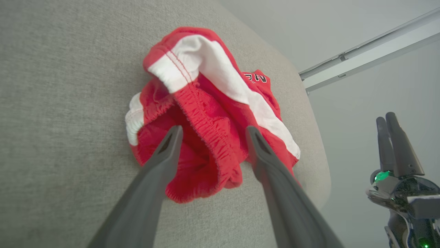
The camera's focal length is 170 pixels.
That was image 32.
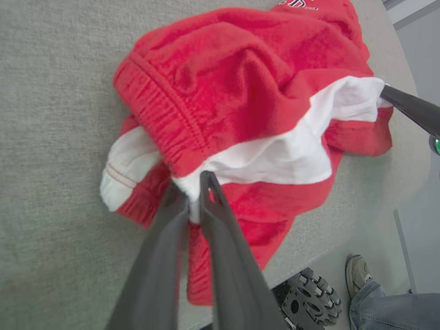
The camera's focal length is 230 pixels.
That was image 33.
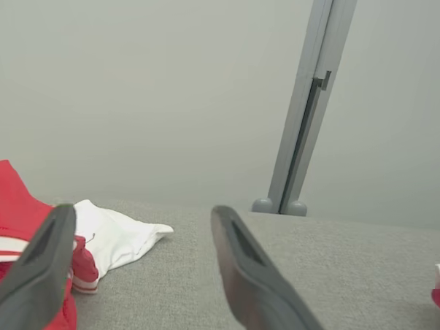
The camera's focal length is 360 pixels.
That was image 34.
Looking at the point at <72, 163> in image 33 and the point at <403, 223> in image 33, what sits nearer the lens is the point at <72, 163> in image 33.
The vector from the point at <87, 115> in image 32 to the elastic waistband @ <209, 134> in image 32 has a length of 0.10 m.
